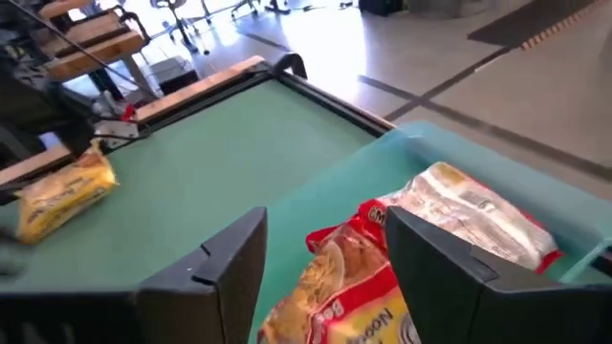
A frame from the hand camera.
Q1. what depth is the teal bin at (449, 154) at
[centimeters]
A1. 33.1cm from the camera.

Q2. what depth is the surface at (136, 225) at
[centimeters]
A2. 41.7cm from the camera.

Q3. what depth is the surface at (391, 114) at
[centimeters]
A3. 196.9cm from the camera.

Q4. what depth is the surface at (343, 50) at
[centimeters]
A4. 292.1cm from the camera.

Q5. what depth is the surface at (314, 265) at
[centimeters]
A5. 25.4cm from the camera.

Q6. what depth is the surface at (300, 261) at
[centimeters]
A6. 31.4cm from the camera.

